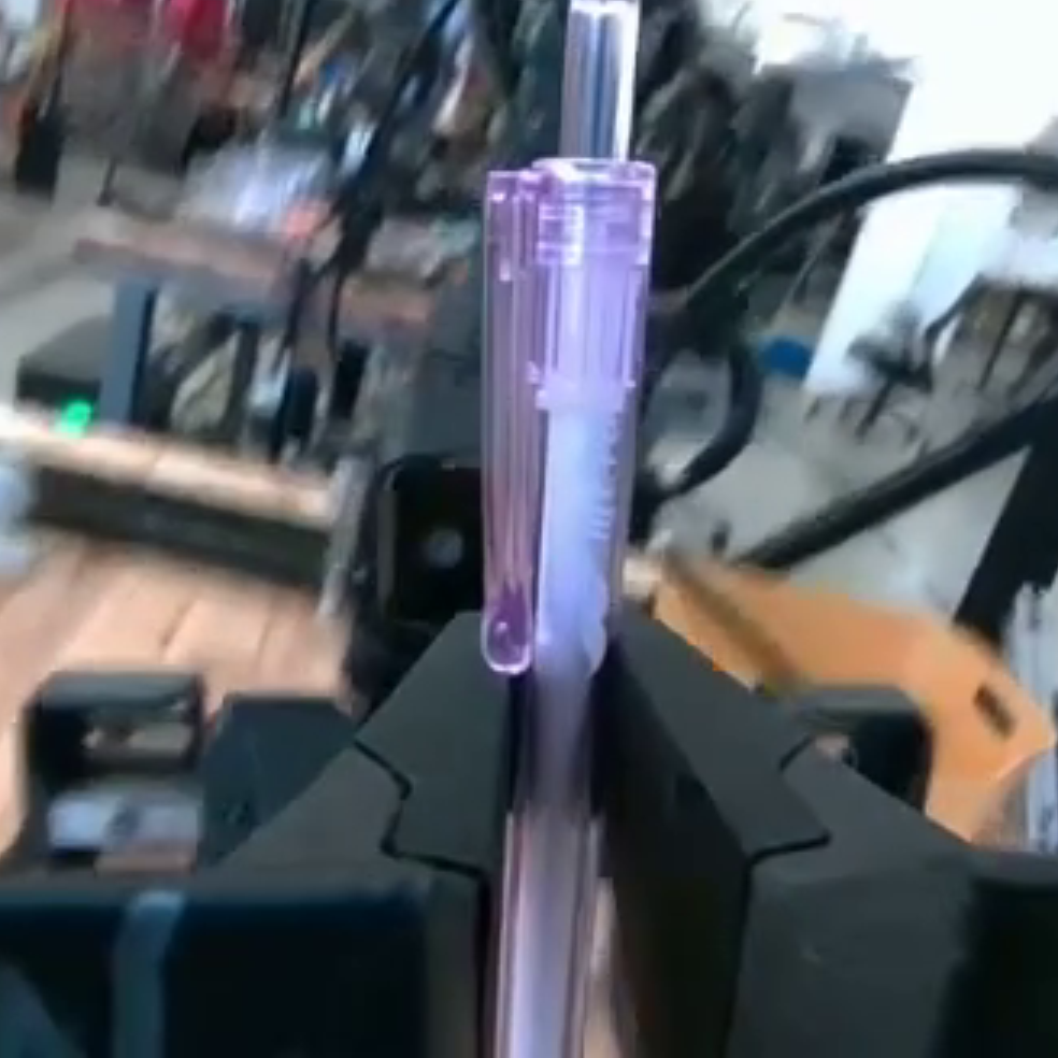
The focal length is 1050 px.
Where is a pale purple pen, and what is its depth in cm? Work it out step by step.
Position in the image: (566, 330)
Edge pixels: (488, 514), (623, 523)
Apparent size = √((623 − 488)² + (523 − 514)²) = 135 px
Physical size ≈ 1.2 cm
Depth = focal length × physical size ÷ apparent size = 1050 × 1.2 ÷ 135 = 9.3 cm
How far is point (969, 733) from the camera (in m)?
0.591
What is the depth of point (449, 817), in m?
0.064
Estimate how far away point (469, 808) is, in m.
0.066
